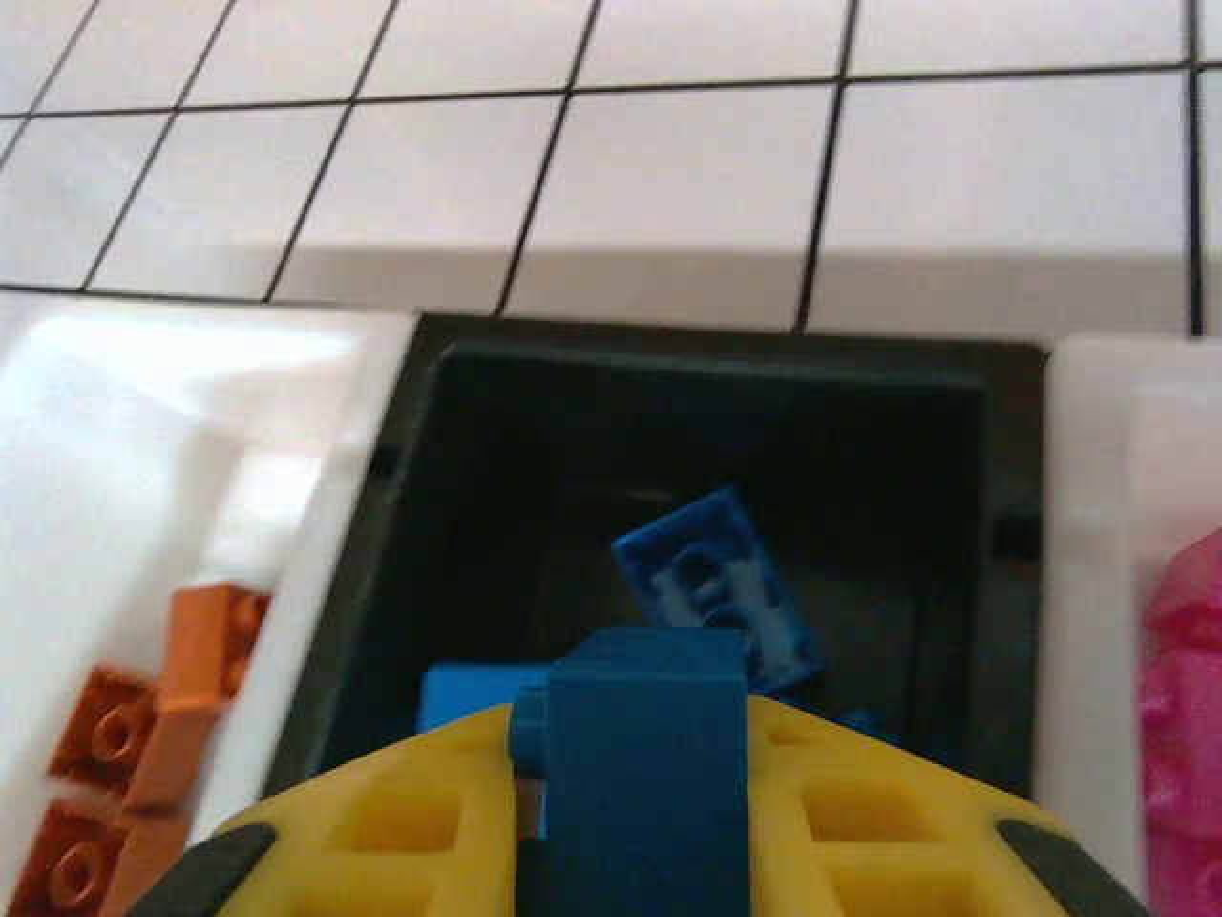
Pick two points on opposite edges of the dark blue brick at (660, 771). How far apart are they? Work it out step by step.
True span ≈ 1.8 cm
Endpoints: (543, 773), (747, 771)
Span in pixels = √((747 - 543)² + (773 - 771)²) = 204 px
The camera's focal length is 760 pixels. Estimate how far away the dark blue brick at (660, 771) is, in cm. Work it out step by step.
Distance = focal length × true span / span in pixels = 760 × 1.8 / 204 = 6.7 cm
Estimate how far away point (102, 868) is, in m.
0.19
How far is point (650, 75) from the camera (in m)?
0.28
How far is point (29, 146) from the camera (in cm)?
37.1
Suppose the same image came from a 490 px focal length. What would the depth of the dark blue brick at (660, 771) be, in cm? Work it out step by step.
Distance = focal length × true span / span in pixels = 490 × 1.8 / 204 = 4.3 cm
